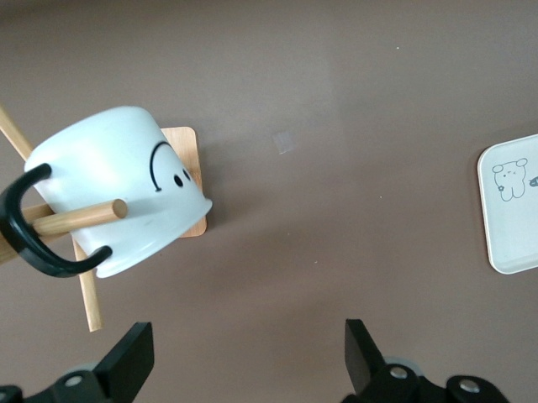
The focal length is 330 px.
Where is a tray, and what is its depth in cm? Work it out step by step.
Pixel: (508, 164)
Edges: (507, 142), (507, 274)
Span in pixels = 274 − 142 = 132 px
Physical span ≈ 21.9 cm
Distance from the camera = focal length × physical span / span in pixels = 330 × 21.9 / 132 = 54.7 cm
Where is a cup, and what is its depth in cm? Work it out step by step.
Pixel: (114, 154)
Edges: (53, 136), (140, 261)
Span in pixels = √((140 − 53)² + (261 − 136)²) = 152 px
Physical span ≈ 8.9 cm
Distance from the camera = focal length × physical span / span in pixels = 330 × 8.9 / 152 = 19.3 cm
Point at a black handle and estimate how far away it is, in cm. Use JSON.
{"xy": [23, 238], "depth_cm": 16.2}
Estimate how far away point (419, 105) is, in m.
0.49
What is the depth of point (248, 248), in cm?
50.2
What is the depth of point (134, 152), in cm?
20.2
